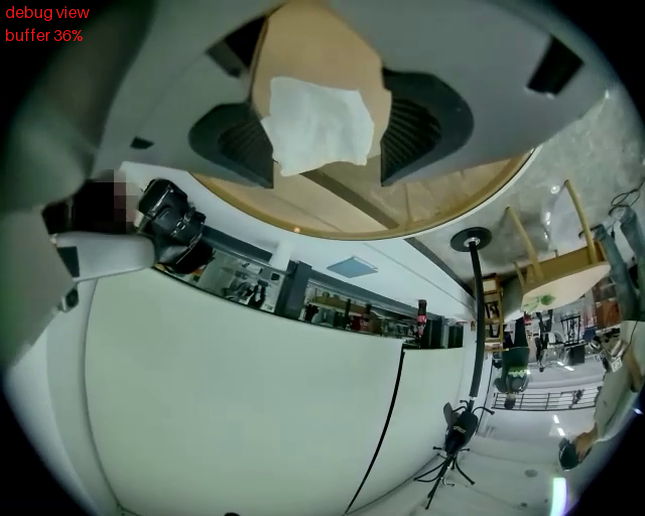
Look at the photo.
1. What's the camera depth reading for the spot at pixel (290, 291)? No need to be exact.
about 28 inches
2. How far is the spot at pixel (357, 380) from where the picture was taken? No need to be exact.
about 27 inches
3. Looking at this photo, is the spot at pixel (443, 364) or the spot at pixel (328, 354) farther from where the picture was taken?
the spot at pixel (443, 364)
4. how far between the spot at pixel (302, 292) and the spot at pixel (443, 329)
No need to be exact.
about 67 inches
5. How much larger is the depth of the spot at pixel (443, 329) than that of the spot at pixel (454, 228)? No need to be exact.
about 23 inches
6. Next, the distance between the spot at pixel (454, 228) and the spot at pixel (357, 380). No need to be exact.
about 43 inches
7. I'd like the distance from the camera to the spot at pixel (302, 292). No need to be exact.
about 29 inches
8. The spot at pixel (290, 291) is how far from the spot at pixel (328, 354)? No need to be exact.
about 14 inches
